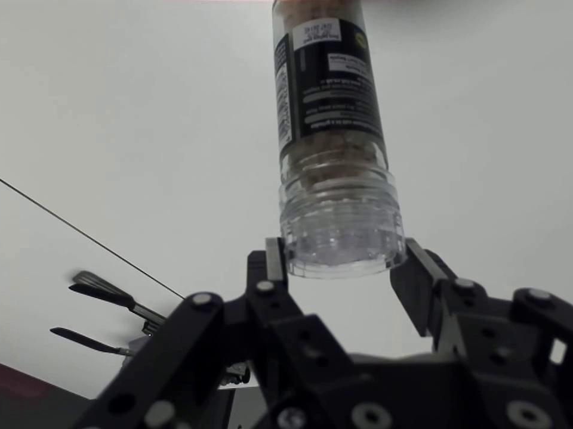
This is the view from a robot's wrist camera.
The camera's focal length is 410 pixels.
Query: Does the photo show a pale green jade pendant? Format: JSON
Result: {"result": false}
Query: Find the bottle. Give the pixel, then the depth in centimeters. Format: JSON
Result: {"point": [330, 89], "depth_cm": 15.9}
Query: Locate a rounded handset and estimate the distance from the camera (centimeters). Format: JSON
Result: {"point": null, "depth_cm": null}
